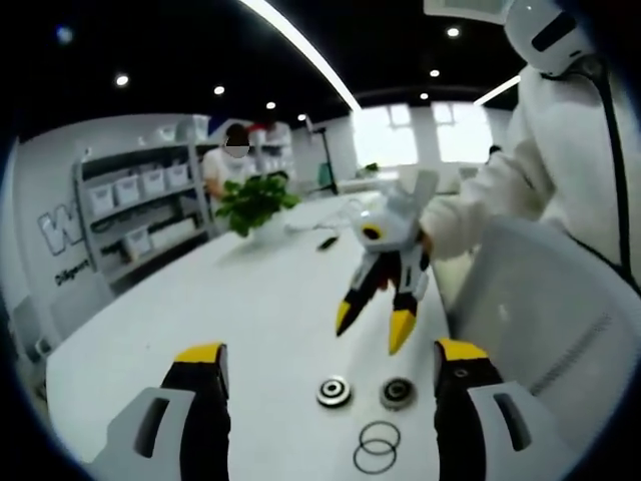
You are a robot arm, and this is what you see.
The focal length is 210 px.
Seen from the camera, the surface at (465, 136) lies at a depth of 3.84 meters.
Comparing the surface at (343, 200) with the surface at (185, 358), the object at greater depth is the surface at (343, 200).
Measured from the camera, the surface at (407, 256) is 0.25 meters away.
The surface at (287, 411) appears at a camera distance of 0.20 meters.
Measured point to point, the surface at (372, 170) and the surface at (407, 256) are 4.13 meters apart.
